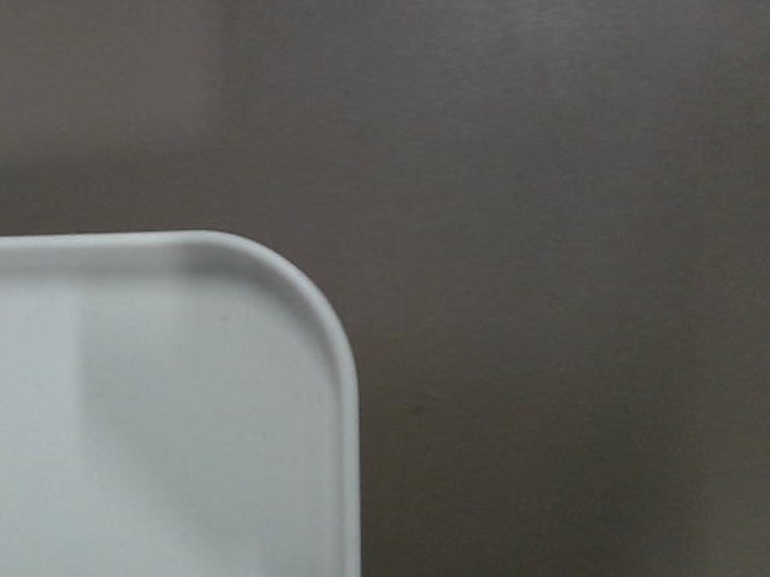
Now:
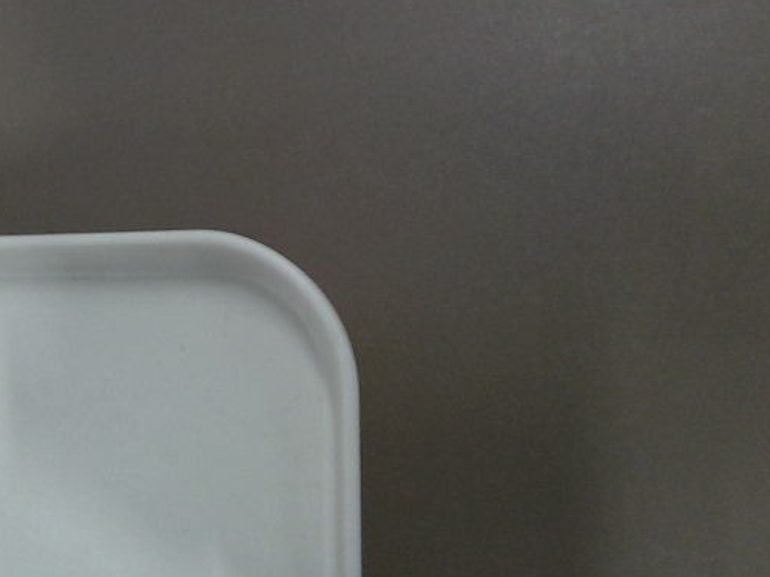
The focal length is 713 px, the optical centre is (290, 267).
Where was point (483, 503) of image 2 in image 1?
out of view
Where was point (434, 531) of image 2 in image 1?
out of view
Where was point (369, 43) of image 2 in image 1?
out of view
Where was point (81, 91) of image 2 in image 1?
out of view
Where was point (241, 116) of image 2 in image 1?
out of view
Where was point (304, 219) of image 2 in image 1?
out of view
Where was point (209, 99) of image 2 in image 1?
out of view
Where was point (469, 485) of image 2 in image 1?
out of view
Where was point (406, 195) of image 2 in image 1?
out of view
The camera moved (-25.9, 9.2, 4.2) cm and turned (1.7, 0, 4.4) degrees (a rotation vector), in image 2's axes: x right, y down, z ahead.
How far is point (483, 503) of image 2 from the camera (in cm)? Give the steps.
In image 1: out of view, so can't triangulate
Depth: about 21.2 cm
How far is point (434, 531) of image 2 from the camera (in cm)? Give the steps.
In image 1: out of view, so can't triangulate
Depth: about 21.4 cm
